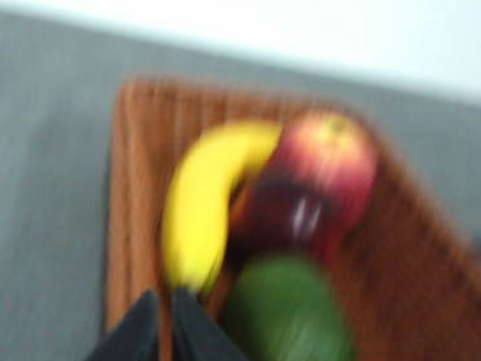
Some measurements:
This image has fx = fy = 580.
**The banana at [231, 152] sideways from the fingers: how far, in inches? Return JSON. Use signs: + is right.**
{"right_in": 1.7}

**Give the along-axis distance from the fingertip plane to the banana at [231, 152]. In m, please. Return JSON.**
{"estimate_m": 0.265}

